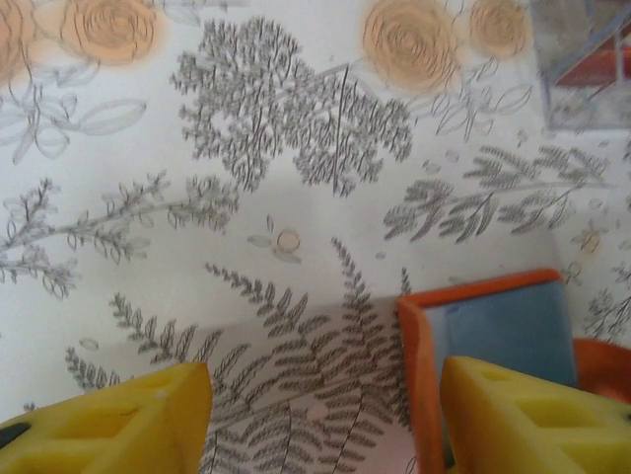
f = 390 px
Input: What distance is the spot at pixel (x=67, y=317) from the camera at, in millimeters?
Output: 114 millimeters
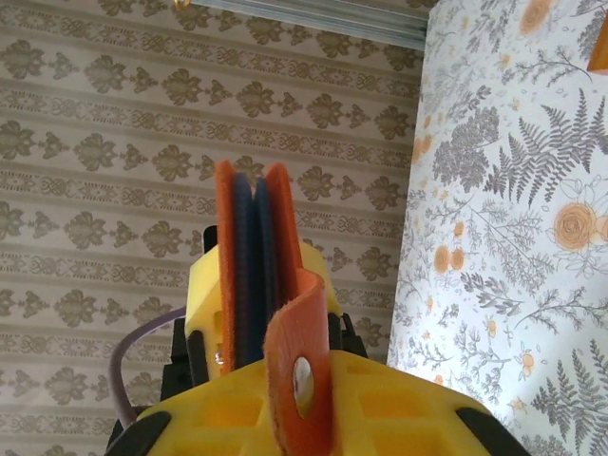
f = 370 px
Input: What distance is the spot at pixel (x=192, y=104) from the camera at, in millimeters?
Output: 685 millimeters
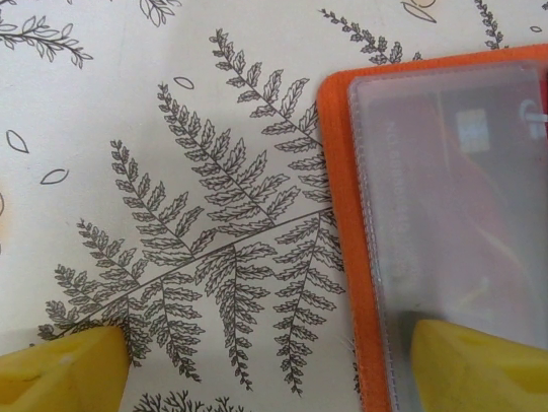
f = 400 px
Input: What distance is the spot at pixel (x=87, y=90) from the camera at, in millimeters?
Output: 95 millimeters
